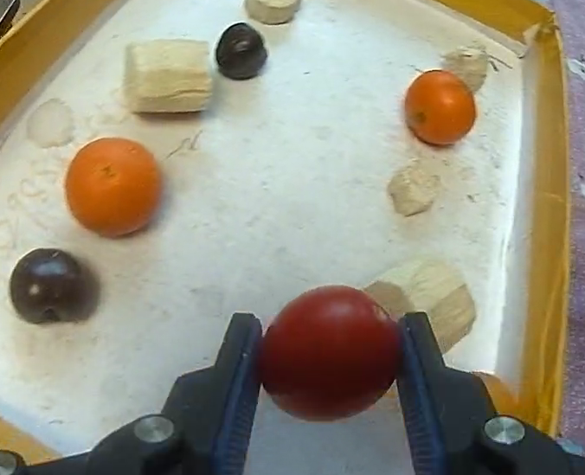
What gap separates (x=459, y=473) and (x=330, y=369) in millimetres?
38

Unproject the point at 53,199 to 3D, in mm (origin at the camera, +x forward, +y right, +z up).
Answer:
(188, -91, 13)

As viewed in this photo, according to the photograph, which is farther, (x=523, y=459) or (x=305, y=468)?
(x=305, y=468)

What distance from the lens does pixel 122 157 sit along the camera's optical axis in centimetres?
17.3

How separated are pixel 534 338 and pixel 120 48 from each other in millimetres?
219

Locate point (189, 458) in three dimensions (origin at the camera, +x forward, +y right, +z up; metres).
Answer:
(0.078, -0.016, -0.035)

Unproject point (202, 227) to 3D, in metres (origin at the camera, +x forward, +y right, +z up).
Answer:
(0.200, -0.034, 0.003)

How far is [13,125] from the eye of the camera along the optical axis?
19.5 cm

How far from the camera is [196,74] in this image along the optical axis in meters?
0.200

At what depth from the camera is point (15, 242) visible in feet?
0.579

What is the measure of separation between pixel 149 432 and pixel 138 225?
113 millimetres

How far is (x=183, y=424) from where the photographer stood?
0.278 feet

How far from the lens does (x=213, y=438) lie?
0.081 meters

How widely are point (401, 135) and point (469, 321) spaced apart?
0.105 metres

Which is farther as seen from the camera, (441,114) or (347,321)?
(441,114)

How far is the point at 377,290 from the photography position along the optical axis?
7.15 inches

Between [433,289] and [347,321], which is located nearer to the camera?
[347,321]

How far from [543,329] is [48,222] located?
0.189m

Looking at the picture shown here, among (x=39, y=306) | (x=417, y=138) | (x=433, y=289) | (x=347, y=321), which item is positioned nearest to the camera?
(x=347, y=321)

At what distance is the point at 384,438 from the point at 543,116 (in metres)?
0.184

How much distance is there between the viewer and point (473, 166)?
25.1 centimetres

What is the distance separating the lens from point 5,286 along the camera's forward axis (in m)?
0.169

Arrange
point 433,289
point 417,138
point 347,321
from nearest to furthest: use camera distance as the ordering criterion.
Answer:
point 347,321 < point 433,289 < point 417,138
